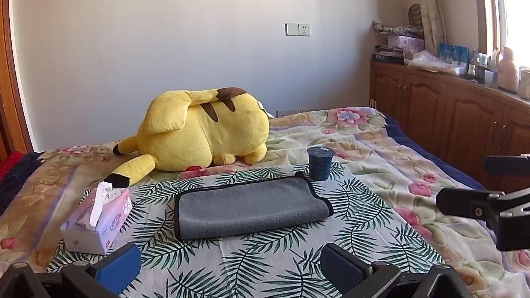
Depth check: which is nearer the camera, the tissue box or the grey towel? the tissue box
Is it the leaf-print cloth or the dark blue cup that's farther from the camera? The dark blue cup, I'd say.
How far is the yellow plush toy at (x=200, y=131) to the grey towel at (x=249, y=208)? 11.9 inches or so.
